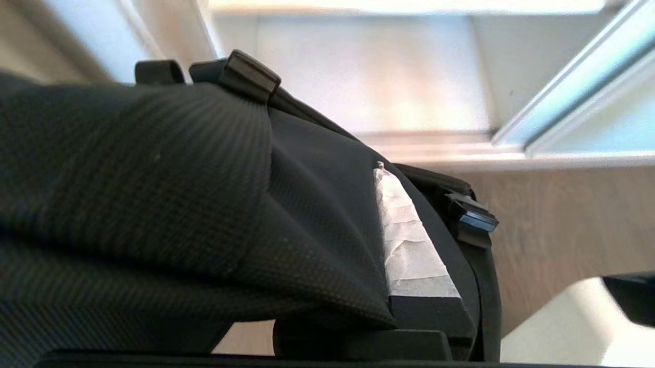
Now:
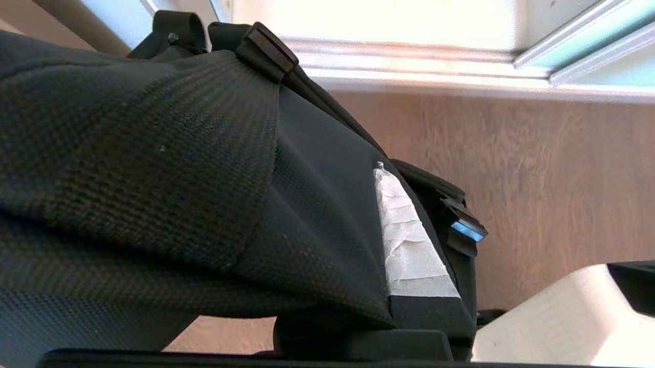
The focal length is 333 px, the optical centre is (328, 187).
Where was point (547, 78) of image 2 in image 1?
[524, 151]
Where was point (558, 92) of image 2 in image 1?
[537, 162]
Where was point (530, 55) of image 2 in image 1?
[503, 132]
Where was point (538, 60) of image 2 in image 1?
[511, 135]
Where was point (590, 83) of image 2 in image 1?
[562, 151]
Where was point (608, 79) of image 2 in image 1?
[576, 147]
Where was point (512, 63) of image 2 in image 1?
[490, 141]
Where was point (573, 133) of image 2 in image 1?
[561, 196]
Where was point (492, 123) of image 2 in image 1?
[484, 193]
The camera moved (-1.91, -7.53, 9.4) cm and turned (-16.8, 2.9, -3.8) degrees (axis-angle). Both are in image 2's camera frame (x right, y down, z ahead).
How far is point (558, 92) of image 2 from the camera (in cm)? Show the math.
In image 1: (537, 162)
Lens distortion: small
Corrected for the turn = (537, 162) rotated by (16.8, -2.9, 3.8) degrees = (530, 75)
Disparity in x = 530 - 558 = -28 px
Pixels from centre = 530 - 328 = 202 px
Depth = (focal length × move right - pixels from centre × move ahead) / disparity = (333 × (-1.91) - 202 × 9.4) / (-28) = (-636.03 - 1898.8) / (-28) = -2534.83 / (-28) = 90.5 cm
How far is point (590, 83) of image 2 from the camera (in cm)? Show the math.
In image 1: (562, 151)
Lens distortion: small
Corrected for the turn = (562, 151) rotated by (16.8, -2.9, 3.8) degrees = (558, 65)
Disparity in x = 558 - 590 = -32 px
Pixels from centre = 558 - 328 = 230 px
Depth = (focal length × move right - pixels from centre × move ahead) / disparity = (333 × (-1.91) - 230 × 9.4) / (-32) = (-636.03 - 2162) / (-32) = -2798.03 / (-32) = 87.4 cm
